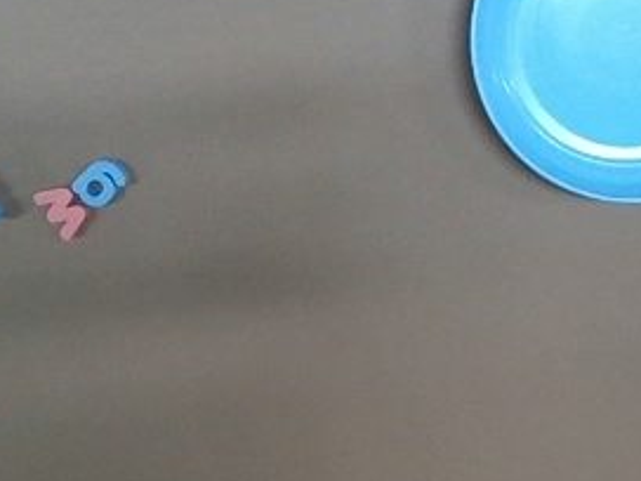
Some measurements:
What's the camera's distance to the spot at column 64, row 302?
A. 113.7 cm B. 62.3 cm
B

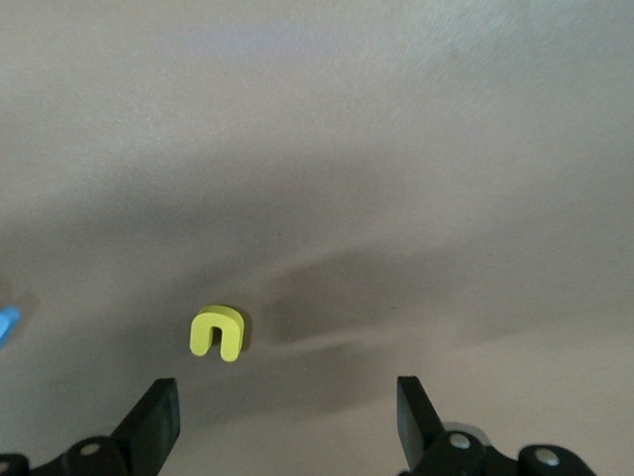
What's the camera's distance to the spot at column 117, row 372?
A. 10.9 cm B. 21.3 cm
B

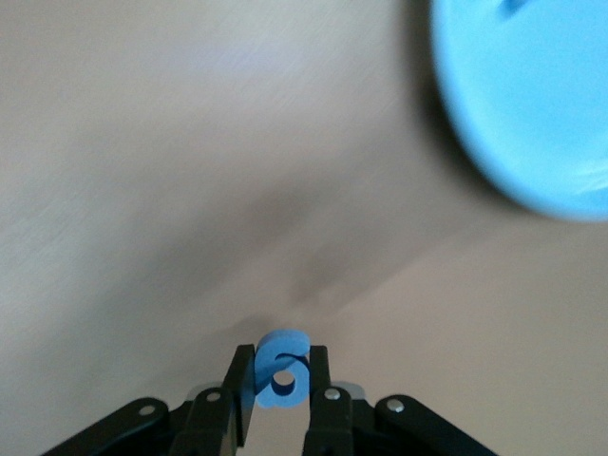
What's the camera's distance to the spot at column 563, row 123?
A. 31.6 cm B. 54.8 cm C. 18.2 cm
C

